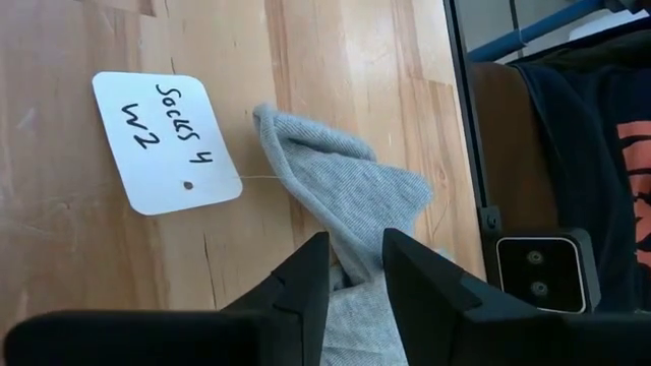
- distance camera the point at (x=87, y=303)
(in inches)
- The point at (x=87, y=303) sits about 3.8in away.
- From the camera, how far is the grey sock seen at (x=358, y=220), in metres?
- Somewhere near 0.115m.
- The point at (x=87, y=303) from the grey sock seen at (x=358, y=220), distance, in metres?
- Around 0.087m, point to point.
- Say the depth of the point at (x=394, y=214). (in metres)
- The point at (x=394, y=214) sits about 0.122m away.
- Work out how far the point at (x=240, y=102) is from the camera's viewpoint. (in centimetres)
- 13.2cm or so.
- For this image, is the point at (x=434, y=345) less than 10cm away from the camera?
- Yes
